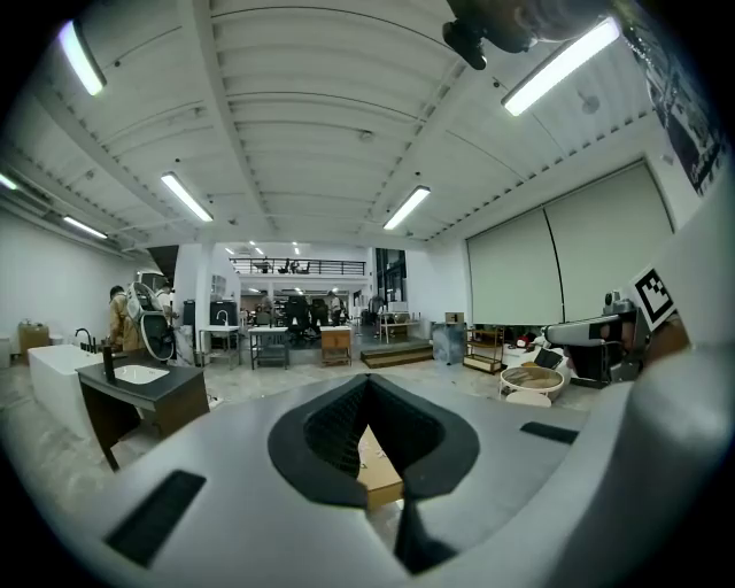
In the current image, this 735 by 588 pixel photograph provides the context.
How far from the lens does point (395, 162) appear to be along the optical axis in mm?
1851

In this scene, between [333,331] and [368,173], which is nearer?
[368,173]

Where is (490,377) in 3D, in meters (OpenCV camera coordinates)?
(1.982, 1.360, 2.221)

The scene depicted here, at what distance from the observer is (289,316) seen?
12.707ft

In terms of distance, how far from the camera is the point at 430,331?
438.5 centimetres

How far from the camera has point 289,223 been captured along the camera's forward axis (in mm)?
3302

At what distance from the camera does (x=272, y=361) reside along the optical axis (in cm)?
329.7

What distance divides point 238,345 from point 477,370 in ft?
15.568

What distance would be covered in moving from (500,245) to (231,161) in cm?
428.1

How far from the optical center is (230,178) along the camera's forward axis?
177.0 centimetres

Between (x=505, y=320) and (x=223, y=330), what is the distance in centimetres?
530.8

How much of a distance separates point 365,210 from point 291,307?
272.0 centimetres

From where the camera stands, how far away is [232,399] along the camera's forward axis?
1702 mm

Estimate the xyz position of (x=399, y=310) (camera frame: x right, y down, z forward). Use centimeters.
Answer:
(86.1, 49.5, 437.2)

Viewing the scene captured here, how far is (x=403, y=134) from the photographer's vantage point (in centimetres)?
143.5

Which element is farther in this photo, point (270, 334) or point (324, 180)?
point (270, 334)

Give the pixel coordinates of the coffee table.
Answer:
[379,469]

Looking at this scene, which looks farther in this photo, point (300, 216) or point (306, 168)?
point (300, 216)
